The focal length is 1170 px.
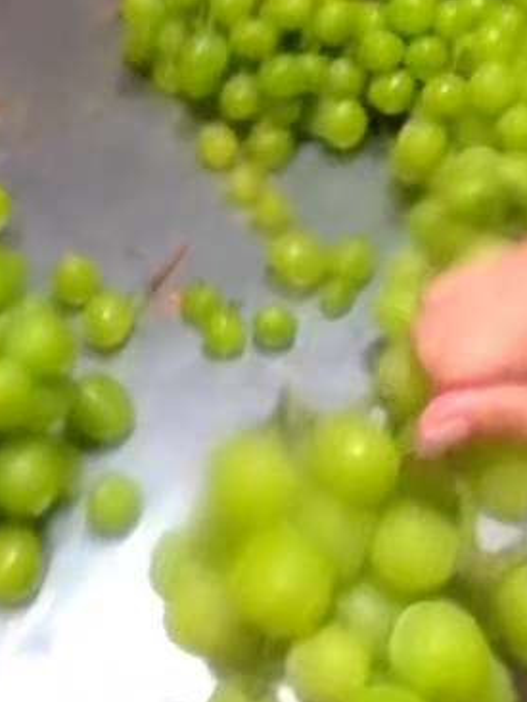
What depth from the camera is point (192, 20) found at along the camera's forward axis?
68.7 centimetres

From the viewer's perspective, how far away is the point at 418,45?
0.618m

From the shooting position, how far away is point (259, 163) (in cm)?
68.9

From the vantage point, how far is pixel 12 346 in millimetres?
459

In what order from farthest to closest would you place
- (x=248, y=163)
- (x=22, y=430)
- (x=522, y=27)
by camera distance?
(x=248, y=163)
(x=522, y=27)
(x=22, y=430)

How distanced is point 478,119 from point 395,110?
2.98 inches

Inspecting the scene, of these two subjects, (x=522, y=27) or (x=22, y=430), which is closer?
(x=22, y=430)

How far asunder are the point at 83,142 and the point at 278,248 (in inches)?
7.00

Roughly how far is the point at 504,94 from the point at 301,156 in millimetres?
191

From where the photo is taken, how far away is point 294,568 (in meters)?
0.346

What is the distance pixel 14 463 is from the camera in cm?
48.0

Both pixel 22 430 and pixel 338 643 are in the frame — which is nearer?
pixel 338 643

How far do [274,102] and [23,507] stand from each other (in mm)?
304

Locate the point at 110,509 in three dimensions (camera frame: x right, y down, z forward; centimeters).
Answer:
(-6.6, 6.7, 52.0)

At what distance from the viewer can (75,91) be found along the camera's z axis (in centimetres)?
73.6

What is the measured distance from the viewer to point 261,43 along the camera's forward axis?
658 millimetres

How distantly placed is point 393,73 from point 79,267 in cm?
20.5

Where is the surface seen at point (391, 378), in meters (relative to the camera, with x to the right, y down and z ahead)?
(0.041, 0.008, 0.379)

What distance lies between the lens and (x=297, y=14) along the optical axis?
0.645 meters

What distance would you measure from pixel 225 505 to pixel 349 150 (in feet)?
1.183

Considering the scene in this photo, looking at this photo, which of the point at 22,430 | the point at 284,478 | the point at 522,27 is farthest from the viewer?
the point at 522,27

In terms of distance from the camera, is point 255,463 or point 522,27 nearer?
point 255,463

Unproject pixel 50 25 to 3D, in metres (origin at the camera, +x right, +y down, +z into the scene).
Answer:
(-0.146, -0.221, 0.776)
